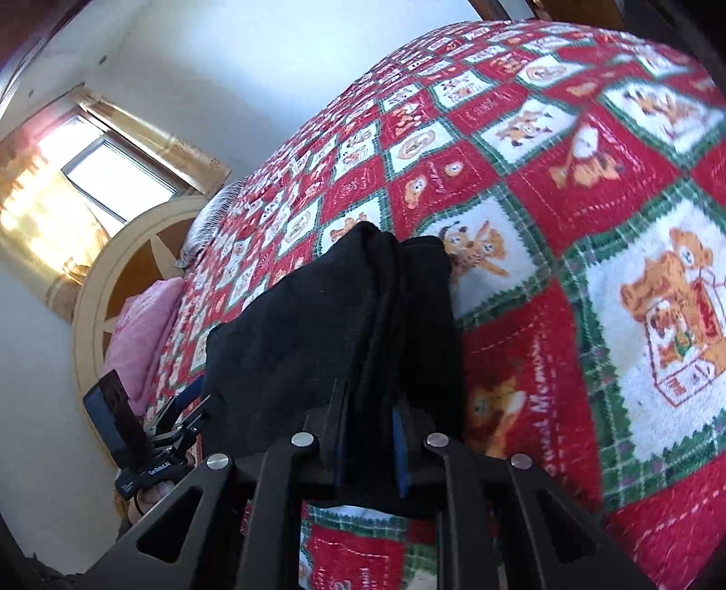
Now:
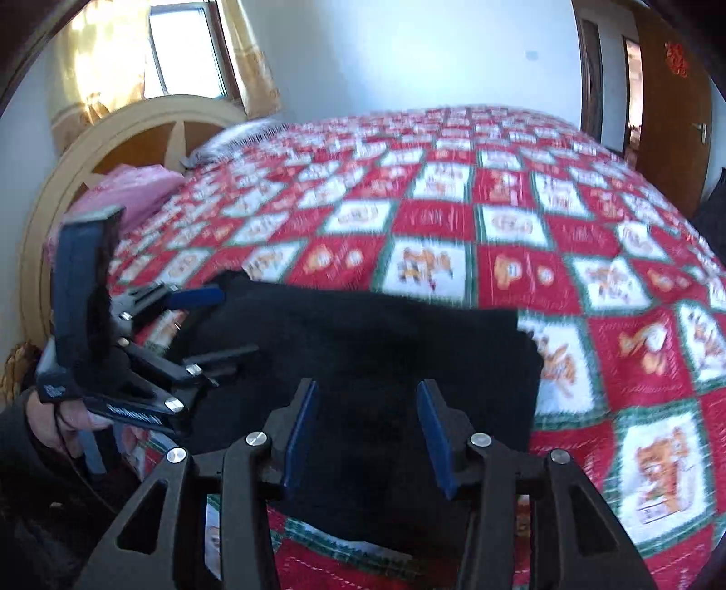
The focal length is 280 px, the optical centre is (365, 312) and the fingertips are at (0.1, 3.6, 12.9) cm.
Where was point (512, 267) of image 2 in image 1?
[418, 183]
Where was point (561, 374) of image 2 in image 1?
[486, 255]
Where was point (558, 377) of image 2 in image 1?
[483, 260]
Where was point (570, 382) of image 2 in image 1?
[499, 257]
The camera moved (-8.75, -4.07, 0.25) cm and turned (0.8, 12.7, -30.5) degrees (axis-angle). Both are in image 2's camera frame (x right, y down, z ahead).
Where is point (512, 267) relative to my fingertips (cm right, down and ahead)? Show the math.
Same point in image 1: (418, 183)
Lens distortion: too large to triangulate
Estimated depth ≈ 22.9 cm
Right of the camera ≈ 13.6 cm
Down from the camera ≈ -4.1 cm
Offset = (right, down, depth) - fingertips = (13.6, -4.1, 22.9) - (0.1, 3.6, 12.9) = (13.5, -7.7, 10.0) cm
Is that point where the fingertips would close? no
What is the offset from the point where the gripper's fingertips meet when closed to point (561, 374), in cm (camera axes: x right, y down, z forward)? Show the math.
Same point in image 1: (486, 255)
Lens distortion: too large to triangulate
Estimated depth ≈ 14.6 cm
Right of the camera ≈ 12.8 cm
Down from the camera ≈ 4.0 cm
Offset = (right, down, depth) - fingertips = (12.8, 4.0, 14.6) - (0.1, 3.6, 12.9) = (12.7, 0.4, 1.7) cm
Is that point where the fingertips would close? no
